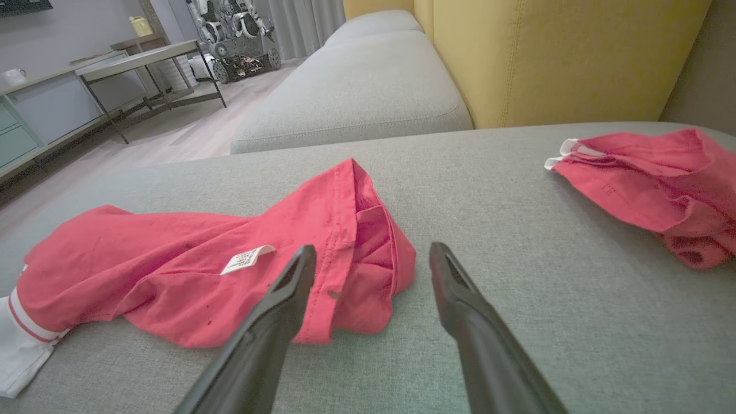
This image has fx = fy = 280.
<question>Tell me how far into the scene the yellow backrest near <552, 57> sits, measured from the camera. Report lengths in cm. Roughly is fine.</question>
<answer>44 centimeters.</answer>
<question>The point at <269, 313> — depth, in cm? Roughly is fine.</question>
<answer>8 centimeters.</answer>
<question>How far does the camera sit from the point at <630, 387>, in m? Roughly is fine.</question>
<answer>0.15 meters.</answer>
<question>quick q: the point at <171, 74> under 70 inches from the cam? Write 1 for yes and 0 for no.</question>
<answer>0</answer>
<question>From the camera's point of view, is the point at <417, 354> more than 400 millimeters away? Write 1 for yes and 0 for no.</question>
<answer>0</answer>
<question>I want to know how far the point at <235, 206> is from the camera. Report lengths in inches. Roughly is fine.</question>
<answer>13 inches.</answer>
